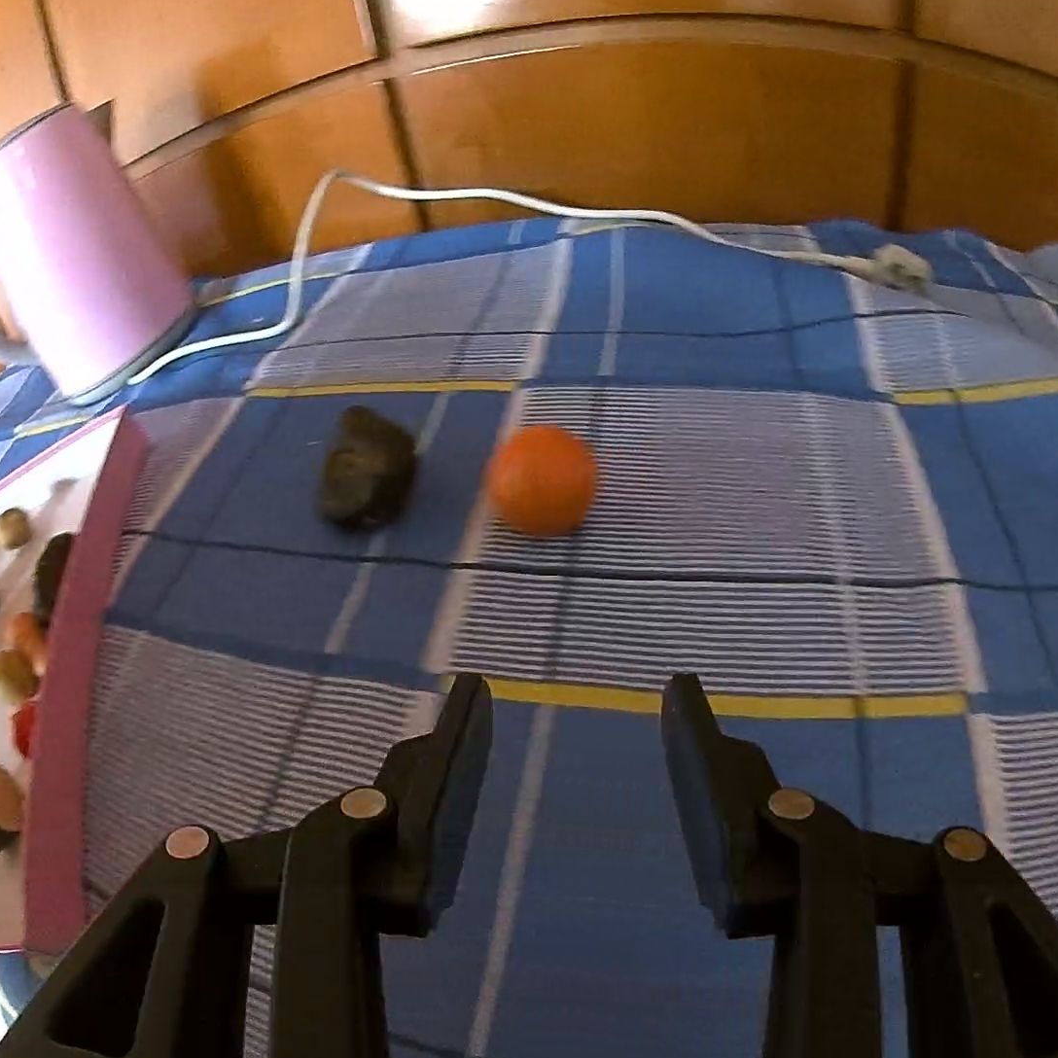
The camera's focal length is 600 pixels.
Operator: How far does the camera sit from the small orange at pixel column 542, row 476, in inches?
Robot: 7.6 in
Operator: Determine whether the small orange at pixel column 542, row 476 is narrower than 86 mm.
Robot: yep
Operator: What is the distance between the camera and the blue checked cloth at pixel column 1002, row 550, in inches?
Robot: 7.3 in
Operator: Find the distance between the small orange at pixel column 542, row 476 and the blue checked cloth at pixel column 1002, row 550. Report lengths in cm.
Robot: 17.4 cm
